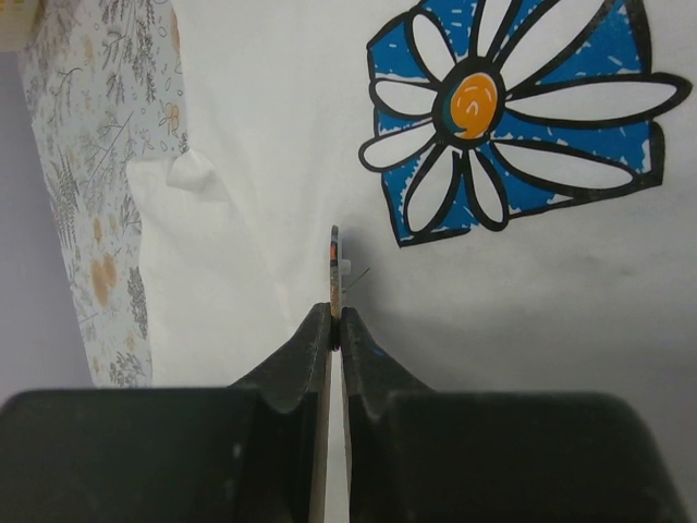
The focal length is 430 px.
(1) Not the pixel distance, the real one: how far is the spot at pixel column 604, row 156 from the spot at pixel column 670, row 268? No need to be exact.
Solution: roughly 3 cm
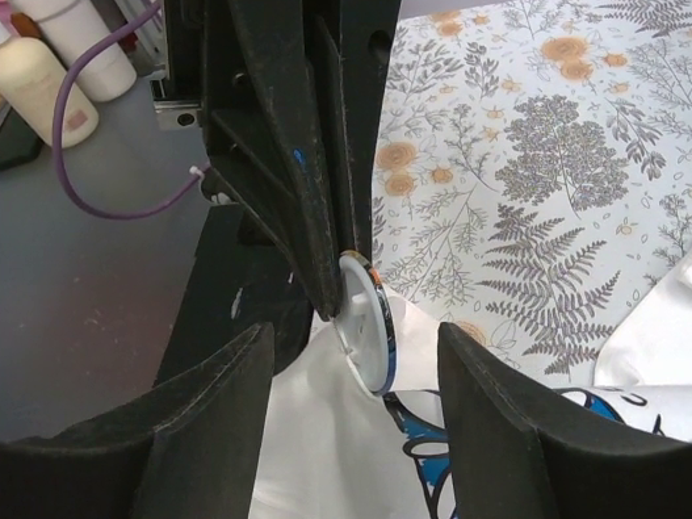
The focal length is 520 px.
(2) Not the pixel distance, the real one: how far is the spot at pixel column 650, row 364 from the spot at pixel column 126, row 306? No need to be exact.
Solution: roughly 43 cm
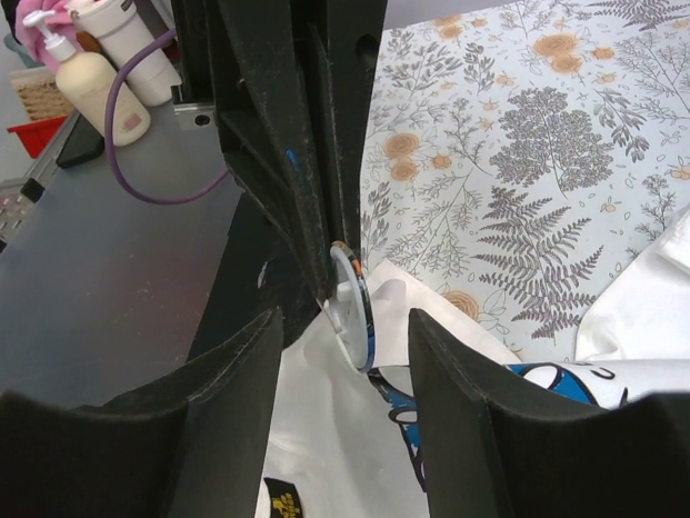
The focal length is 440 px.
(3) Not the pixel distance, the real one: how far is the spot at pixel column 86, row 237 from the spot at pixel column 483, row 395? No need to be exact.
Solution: roughly 61 cm
